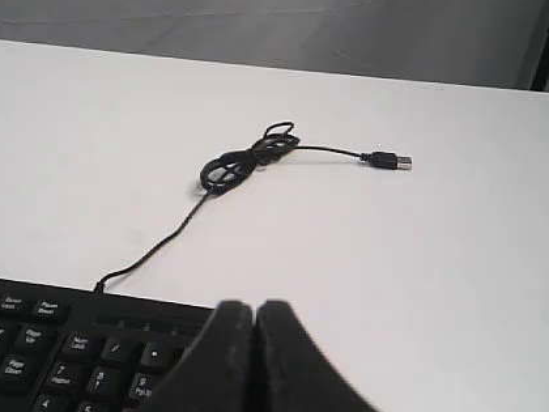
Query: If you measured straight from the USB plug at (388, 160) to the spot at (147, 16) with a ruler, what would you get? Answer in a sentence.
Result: Between the USB plug at (388, 160) and the spot at (147, 16), the distance is 29.4 inches.
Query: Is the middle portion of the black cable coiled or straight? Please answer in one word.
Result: Coiled
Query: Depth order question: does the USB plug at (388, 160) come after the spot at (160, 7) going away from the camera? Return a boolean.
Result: false
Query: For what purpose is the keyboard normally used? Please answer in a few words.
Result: Typing on a computer
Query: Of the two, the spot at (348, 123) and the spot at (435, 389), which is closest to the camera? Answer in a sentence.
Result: Of the spot at (348, 123) and the spot at (435, 389), the camera is closer to the spot at (435, 389).
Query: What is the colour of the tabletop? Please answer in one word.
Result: White
